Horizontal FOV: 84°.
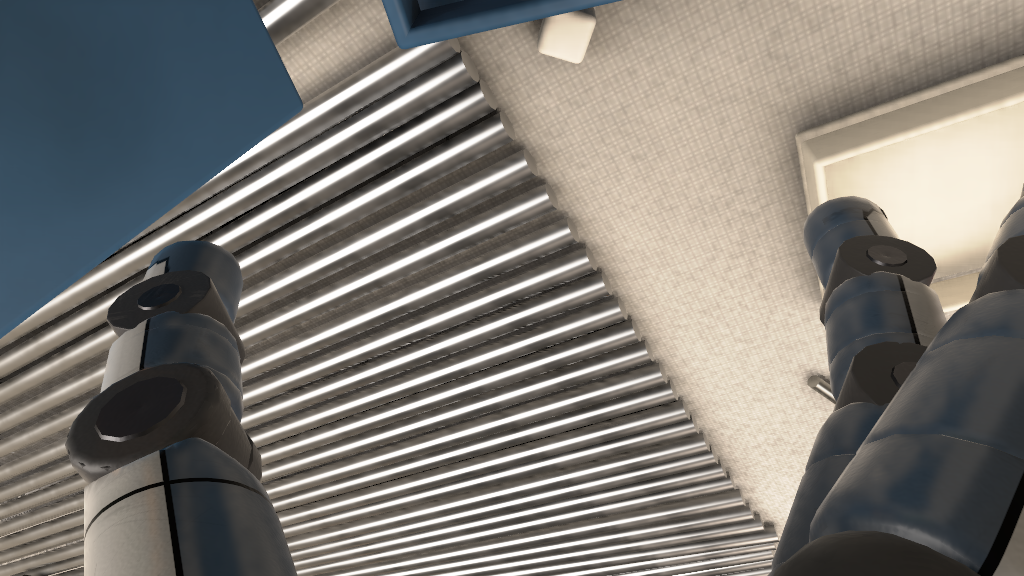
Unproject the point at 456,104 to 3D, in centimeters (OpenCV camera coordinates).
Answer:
(-2.7, -9.0, 27.9)

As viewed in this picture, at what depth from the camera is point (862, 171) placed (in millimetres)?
300

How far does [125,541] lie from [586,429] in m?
0.42

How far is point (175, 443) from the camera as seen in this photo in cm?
8.1

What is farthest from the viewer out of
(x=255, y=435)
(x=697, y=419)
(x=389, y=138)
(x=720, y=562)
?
(x=720, y=562)

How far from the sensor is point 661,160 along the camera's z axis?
0.31m

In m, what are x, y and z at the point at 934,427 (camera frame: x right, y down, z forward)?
(0.037, 0.012, 0.049)

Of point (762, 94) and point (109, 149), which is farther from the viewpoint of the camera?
point (762, 94)

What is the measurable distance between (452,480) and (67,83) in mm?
439

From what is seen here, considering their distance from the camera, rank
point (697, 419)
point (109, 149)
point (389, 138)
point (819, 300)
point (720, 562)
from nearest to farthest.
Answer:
point (109, 149)
point (389, 138)
point (819, 300)
point (697, 419)
point (720, 562)

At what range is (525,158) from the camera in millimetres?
298

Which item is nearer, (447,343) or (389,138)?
(389,138)

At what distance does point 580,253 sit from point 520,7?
0.15 metres

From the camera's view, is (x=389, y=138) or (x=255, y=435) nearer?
(x=389, y=138)

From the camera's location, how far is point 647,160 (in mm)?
308

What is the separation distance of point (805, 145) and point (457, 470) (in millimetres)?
380

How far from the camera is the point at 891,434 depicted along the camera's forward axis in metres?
0.05

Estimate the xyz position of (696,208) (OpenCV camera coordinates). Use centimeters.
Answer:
(10.6, -4.6, 32.6)

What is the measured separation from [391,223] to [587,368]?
0.17m

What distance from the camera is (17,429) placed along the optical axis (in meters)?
0.53

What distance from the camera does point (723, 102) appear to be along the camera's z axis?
0.933 ft

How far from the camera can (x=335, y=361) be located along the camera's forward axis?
416 mm

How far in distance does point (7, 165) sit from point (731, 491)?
544 millimetres
